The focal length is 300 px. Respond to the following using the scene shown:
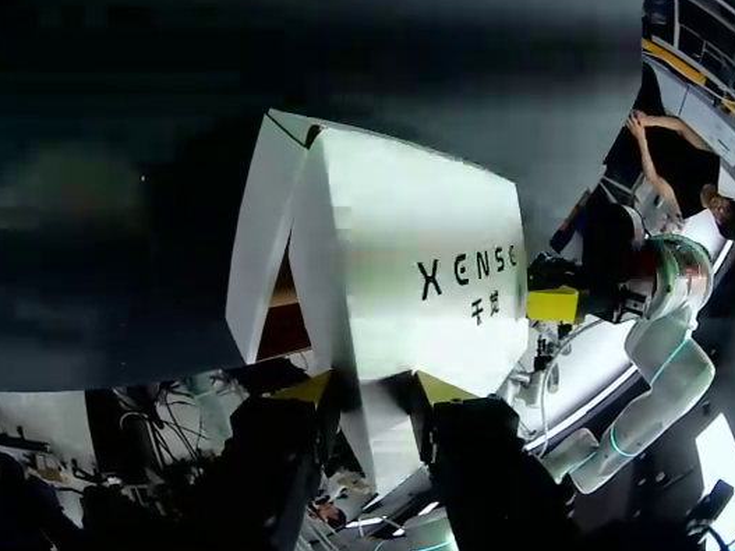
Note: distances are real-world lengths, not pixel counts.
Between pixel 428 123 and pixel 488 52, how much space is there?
73mm

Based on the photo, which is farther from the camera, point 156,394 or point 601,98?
point 156,394

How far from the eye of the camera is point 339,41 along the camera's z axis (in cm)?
10.4

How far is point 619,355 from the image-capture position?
3.165m

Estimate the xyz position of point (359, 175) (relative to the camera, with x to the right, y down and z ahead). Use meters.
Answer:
(-0.003, -0.035, 0.099)

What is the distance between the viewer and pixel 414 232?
0.399 ft

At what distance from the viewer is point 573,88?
226 mm

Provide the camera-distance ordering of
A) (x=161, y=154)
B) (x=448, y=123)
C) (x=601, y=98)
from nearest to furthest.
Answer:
(x=161, y=154), (x=448, y=123), (x=601, y=98)

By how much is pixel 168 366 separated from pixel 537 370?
153.2 cm

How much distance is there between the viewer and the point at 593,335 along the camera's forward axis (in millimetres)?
3462

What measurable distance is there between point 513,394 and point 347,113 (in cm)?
155.3

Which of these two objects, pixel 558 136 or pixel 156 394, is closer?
pixel 558 136

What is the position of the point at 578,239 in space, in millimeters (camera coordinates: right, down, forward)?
(3069, -509, 3487)

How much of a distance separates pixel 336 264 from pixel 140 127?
103 mm

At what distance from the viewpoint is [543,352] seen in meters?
1.299

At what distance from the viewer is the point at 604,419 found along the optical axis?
309.1cm

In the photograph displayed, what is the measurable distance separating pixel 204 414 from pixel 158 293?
0.971 m

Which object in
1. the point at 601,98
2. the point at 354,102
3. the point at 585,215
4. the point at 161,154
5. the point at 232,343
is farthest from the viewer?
the point at 585,215

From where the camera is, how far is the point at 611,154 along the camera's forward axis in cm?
275.0

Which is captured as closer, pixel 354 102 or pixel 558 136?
pixel 354 102

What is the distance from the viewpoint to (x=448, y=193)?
0.136m

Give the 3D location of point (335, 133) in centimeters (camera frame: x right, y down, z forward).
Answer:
(-1.1, -4.7, 8.9)

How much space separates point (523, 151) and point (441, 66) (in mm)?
170
